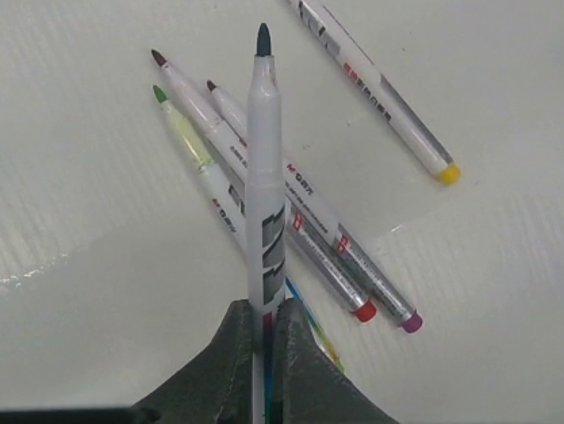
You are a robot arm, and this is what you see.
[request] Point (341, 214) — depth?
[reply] 8.6 in
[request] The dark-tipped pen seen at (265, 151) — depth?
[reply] 4.9 in
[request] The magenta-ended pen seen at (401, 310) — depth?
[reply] 8.5 in
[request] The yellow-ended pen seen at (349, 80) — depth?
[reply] 8.5 in
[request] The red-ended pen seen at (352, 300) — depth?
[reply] 8.3 in
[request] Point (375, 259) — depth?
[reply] 8.7 in
